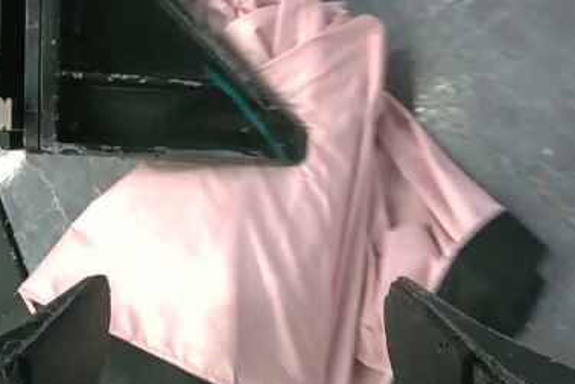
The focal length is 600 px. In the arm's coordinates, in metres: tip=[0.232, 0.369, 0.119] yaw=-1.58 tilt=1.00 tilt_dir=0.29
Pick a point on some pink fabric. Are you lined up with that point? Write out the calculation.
Pink fabric: pixel (251, 273)
Where the gripper would land, going straight down: (313, 281)
Gap right in the image ≈ -0.016 m
Gap up in the image ≈ 0.003 m
Image right, in the arm's axes = (cos(yaw), sin(yaw)) = (cos(-1.58), sin(-1.58)) = (-0.009, -1.000)
Image up, in the arm's axes = (-sin(yaw), cos(yaw)) = (1.000, -0.009)
Move = gap right × image right + gap up × image up = -0.016 × (-0.009, -1.000) + 0.003 × (1.000, -0.009) = (0.003, 0.016) m
Target = tip + move = (0.232, 0.369) + (0.003, 0.016) = (0.235, 0.385) m
Length of the move = √(0.003² + 0.016²) = 0.016 m
Lined up (within 0.02 m)? 0.016 < 0.02, so yes
